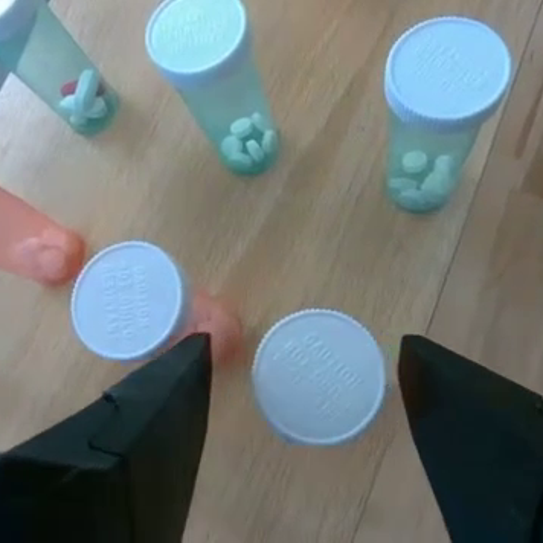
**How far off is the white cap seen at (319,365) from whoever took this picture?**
9.6 cm

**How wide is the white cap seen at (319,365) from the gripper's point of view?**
2.5 cm

